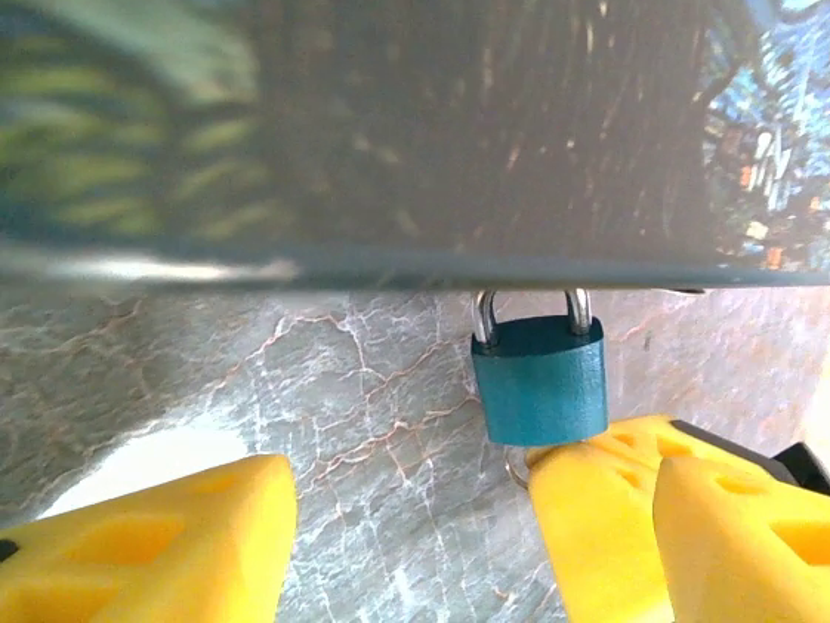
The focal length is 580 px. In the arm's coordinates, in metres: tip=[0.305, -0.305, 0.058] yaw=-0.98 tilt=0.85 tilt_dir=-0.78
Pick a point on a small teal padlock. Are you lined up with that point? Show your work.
Small teal padlock: at (540, 384)
Where the gripper would land if it went straight down: (313, 391)
Error right in the picture ≈ 0.026 m
Error up in the picture ≈ 0.005 m
Picture right, in the arm's axes = (cos(yaw), sin(yaw)) = (cos(-0.98), sin(-0.98)) = (0.557, -0.830)
Picture up, in the arm's axes = (-sin(yaw), cos(yaw)) = (0.830, 0.557)
Move = error right × picture right + error up × picture up = 0.026 × (0.557, -0.830) + 0.005 × (0.830, 0.557) = (0.019, -0.019) m
New position = tip + move = (0.305, -0.305) + (0.019, -0.019) = (0.324, -0.324) m
Length of the move = √(0.019² + (-0.019)²) = 0.027 m
Lined up (within 0.02 m)? 0.027 ≥ 0.02, so no
